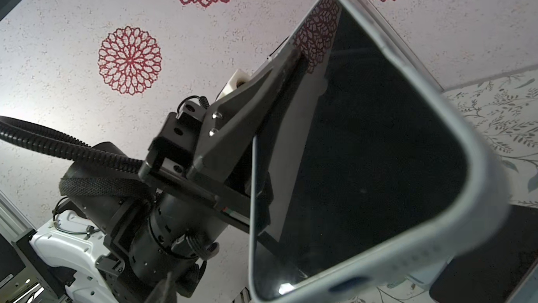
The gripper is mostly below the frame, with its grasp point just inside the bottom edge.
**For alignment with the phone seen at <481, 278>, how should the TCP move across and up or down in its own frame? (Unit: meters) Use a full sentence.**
To center the phone seen at <481, 278> on the tool axis, the gripper moves 0.277 meters to the right and 0.165 meters down.

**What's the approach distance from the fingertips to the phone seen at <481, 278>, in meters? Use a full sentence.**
In the pointing direction, the distance still to close between the jaws and the phone seen at <481, 278> is 0.141 meters.

